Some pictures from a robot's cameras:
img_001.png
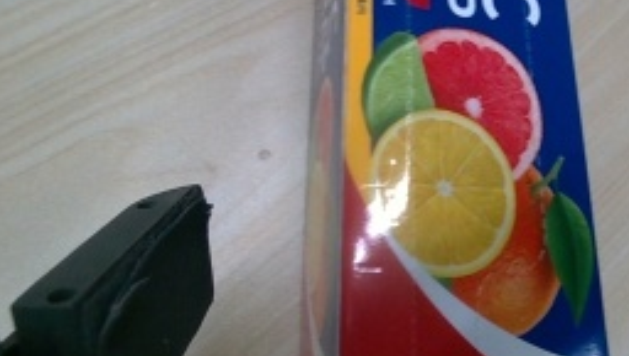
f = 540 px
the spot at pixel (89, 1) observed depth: 155 mm.
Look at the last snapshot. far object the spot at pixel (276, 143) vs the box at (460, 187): The spot at pixel (276, 143).
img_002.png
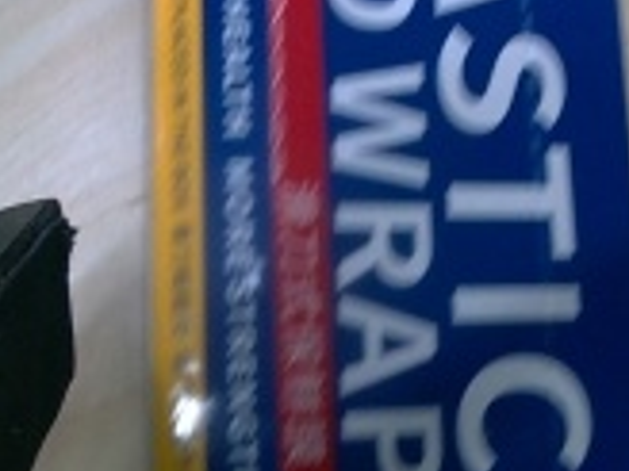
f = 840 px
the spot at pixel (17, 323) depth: 80 mm.
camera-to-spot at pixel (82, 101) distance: 130 mm.
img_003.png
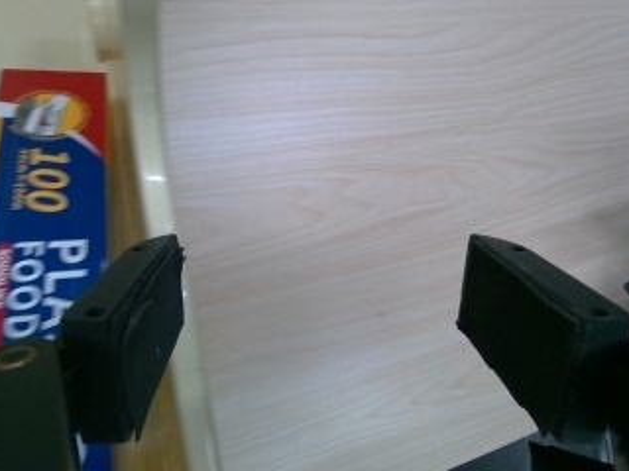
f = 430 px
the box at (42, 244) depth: 158 mm.
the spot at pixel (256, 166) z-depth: 302 mm.
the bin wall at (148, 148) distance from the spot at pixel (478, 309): 116 mm.
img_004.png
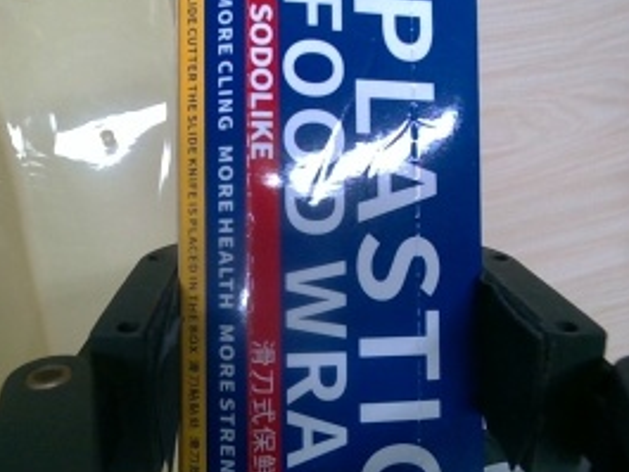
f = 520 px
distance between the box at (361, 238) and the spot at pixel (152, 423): 45 mm.
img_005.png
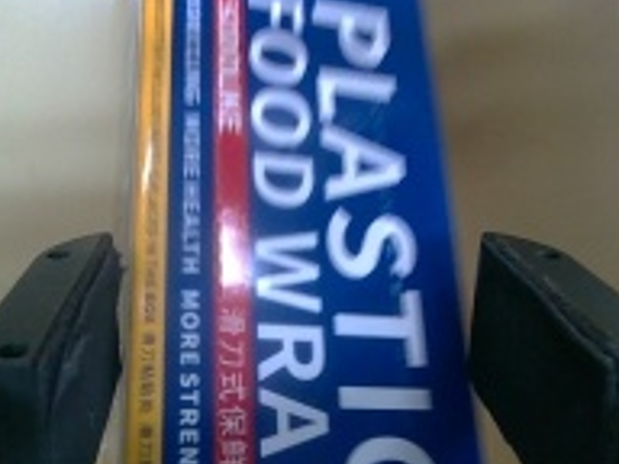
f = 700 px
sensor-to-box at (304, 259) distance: 91 mm.
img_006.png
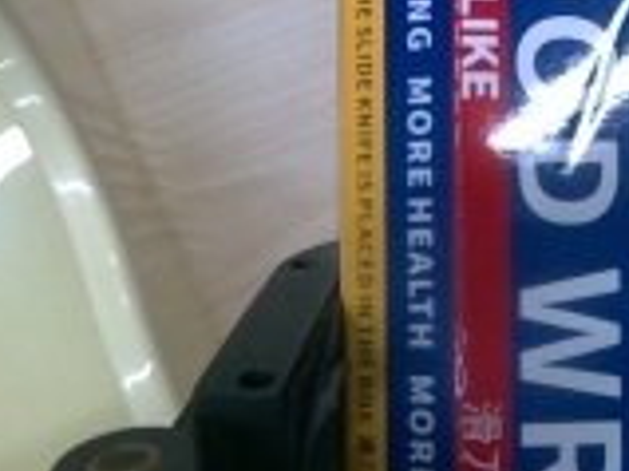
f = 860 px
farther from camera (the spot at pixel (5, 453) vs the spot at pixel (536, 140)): The spot at pixel (5, 453).
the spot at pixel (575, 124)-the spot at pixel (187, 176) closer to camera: The spot at pixel (575, 124).
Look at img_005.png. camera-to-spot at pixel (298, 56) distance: 100 mm.
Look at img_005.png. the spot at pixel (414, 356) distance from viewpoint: 94 mm.
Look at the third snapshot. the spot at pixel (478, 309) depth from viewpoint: 98 mm.
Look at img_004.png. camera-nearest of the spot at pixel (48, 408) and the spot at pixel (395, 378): The spot at pixel (48, 408).
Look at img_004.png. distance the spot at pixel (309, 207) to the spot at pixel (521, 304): 37 mm.
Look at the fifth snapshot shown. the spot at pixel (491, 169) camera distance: 276 mm.
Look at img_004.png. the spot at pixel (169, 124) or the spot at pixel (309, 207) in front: The spot at pixel (309, 207).
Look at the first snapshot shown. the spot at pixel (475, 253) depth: 91 mm.
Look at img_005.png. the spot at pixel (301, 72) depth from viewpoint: 99 mm.
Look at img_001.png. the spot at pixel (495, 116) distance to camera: 101 mm.
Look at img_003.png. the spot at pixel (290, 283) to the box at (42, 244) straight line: 183 mm.
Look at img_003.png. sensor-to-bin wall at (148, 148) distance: 145 mm.
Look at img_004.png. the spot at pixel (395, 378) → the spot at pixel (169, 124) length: 315 mm.
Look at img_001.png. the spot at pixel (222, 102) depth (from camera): 152 mm.
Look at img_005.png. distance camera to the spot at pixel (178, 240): 86 mm.
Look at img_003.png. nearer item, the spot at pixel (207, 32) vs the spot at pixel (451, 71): The spot at pixel (207, 32).
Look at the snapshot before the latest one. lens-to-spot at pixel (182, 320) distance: 84 mm.
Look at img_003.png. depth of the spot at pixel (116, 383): 66 mm.
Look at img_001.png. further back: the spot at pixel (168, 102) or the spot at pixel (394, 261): The spot at pixel (168, 102).
